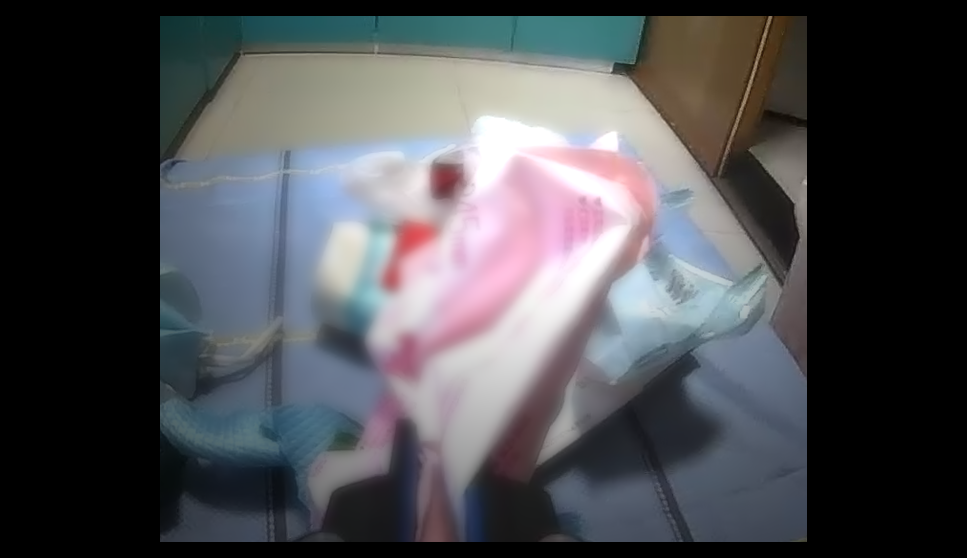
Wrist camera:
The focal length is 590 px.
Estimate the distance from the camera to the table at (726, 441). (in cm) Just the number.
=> 26.3
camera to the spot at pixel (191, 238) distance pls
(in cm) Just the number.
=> 33.6
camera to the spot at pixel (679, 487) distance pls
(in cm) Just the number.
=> 24.4
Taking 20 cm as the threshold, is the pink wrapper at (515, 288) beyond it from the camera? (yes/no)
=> no
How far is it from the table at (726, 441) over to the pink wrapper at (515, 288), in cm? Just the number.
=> 19.7
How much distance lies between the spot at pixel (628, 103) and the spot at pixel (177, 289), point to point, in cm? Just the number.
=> 165.4
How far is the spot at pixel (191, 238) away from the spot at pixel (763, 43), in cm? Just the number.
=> 130.3
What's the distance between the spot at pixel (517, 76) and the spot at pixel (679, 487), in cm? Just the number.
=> 163.1
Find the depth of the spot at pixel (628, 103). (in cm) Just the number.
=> 169.7
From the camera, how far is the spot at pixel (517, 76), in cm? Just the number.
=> 171.4
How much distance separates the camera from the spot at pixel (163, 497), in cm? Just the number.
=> 20.1
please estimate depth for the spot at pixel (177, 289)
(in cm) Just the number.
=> 24.7
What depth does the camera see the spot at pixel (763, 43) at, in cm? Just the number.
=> 118.2
